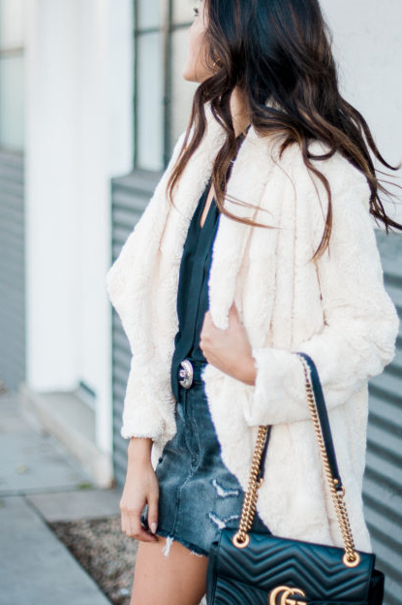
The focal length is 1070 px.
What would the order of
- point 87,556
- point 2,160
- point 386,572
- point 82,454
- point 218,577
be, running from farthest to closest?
point 2,160
point 82,454
point 87,556
point 386,572
point 218,577

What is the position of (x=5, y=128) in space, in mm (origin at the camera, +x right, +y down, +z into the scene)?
(-1507, -1341, 8269)

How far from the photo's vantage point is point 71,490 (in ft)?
18.1

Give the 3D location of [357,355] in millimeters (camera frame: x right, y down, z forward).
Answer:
(297, 100, 2009)

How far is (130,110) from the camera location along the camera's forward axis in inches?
217

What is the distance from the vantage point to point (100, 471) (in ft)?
18.3

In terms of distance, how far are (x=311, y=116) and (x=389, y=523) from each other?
1.53 metres

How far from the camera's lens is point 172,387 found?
2244 mm

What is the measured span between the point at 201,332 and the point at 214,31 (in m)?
0.59

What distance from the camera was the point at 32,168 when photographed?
22.0ft

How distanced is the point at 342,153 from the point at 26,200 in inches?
197

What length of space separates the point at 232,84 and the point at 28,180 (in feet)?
15.8

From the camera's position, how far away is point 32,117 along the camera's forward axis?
671 centimetres

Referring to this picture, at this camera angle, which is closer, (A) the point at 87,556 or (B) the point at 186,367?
(B) the point at 186,367

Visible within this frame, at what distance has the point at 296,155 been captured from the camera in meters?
2.06

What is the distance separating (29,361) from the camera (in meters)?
6.96

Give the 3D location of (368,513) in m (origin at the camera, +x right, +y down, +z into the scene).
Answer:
(0.52, 0.65, 3.27)

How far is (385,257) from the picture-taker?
3.16 meters

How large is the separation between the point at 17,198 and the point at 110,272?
5.10m

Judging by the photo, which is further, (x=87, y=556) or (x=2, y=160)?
(x=2, y=160)

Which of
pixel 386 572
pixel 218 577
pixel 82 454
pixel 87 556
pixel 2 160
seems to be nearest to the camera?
pixel 218 577

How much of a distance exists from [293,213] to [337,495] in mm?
547

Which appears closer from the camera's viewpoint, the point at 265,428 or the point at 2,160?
the point at 265,428
